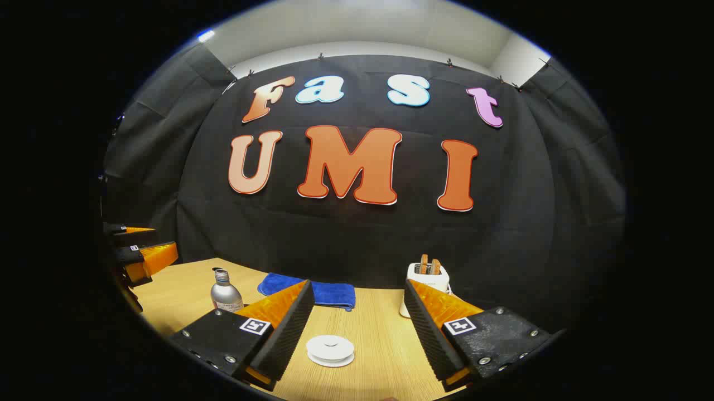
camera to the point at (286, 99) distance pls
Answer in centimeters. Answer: 65 cm
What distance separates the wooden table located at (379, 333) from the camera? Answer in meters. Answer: 0.34 m
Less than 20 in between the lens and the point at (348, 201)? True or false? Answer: False
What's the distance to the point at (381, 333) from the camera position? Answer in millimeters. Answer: 343 mm
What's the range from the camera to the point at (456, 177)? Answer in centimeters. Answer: 59 cm
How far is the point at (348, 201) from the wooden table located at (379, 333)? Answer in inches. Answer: 19 in
